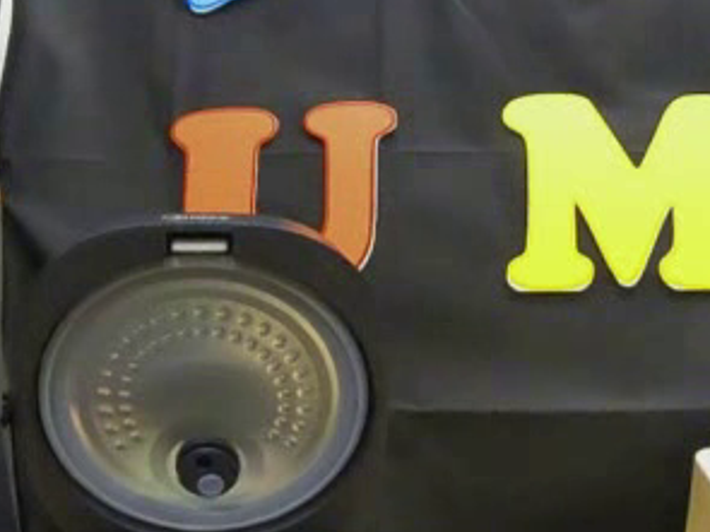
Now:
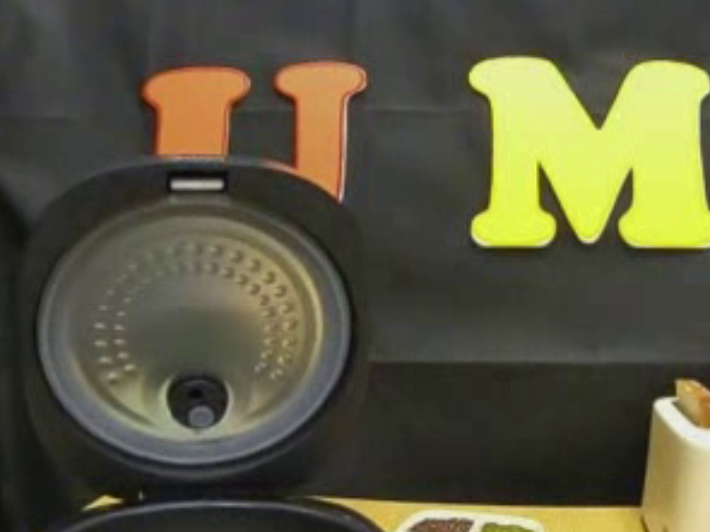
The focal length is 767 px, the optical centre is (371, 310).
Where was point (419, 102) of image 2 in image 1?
[452, 141]
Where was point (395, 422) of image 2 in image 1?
[428, 473]
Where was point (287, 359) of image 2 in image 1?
[302, 426]
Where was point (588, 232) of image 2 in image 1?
[627, 275]
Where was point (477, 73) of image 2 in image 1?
[511, 110]
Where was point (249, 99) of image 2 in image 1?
[278, 141]
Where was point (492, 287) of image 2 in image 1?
[528, 333]
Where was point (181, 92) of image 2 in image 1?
[209, 134]
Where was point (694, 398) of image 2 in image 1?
out of view
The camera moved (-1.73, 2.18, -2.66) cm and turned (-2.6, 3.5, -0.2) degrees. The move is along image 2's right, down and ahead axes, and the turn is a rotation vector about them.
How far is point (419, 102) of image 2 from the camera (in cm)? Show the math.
Same point in image 1: (452, 141)
Lens distortion: too large to triangulate
Depth ≈ 97.6 cm
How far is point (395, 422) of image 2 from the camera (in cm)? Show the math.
Same point in image 1: (428, 473)
Lens distortion: too large to triangulate
Depth ≈ 99.2 cm
